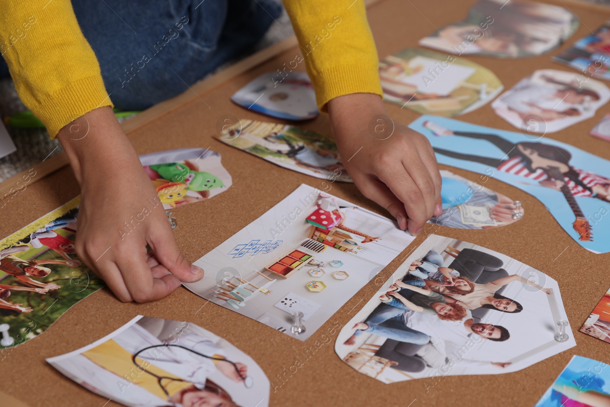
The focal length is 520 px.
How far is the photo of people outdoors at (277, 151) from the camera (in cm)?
77.7
